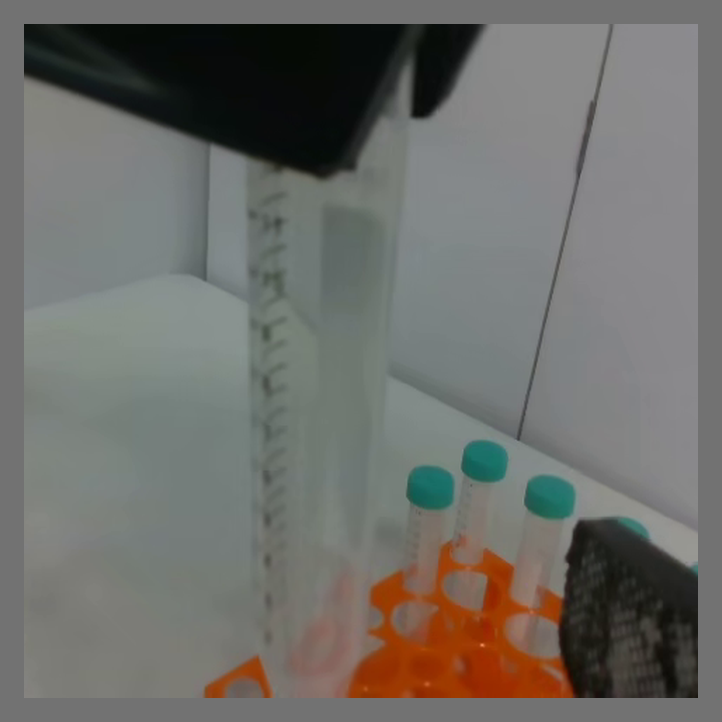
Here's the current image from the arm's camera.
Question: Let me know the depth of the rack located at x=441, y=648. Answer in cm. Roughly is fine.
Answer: 39 cm

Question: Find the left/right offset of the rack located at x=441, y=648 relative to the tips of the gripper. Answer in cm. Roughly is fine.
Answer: Right: 8 cm

